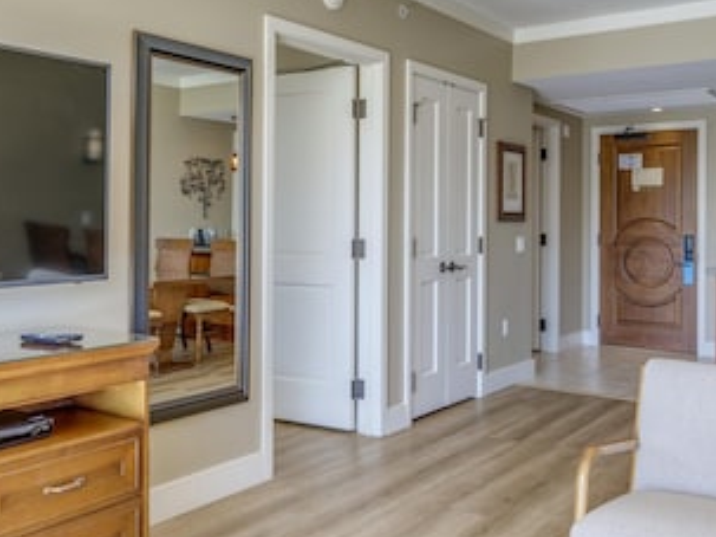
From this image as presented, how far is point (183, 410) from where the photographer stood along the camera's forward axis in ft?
11.3

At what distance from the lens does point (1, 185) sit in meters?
2.52

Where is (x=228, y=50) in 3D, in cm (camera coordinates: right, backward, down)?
(-58, -357, -97)

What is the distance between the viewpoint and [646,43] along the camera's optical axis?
218 inches

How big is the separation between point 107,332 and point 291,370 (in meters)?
2.32

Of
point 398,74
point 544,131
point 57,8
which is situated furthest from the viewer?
point 544,131

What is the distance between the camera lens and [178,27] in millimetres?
3320

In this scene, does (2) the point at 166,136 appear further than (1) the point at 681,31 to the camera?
No

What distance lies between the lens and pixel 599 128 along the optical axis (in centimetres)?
837

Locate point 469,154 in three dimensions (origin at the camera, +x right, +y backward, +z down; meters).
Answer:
(0.75, -5.56, -0.78)

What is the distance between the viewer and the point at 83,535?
2.43 m

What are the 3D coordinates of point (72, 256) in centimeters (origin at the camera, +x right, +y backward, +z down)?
(-99, -279, -4)

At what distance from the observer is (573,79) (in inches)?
236

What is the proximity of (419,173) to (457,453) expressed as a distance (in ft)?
5.47

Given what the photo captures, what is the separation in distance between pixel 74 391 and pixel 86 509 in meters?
0.35

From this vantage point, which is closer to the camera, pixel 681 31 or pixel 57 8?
pixel 57 8

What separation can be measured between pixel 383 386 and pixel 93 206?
93.3 inches

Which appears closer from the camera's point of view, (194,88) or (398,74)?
(194,88)

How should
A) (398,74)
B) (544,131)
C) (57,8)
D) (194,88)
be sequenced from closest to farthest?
(57,8)
(194,88)
(398,74)
(544,131)

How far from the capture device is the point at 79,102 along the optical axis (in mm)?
2754

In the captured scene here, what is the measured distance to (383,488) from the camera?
12.7 ft

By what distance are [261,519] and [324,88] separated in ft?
8.08

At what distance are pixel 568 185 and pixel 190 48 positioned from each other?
221 inches
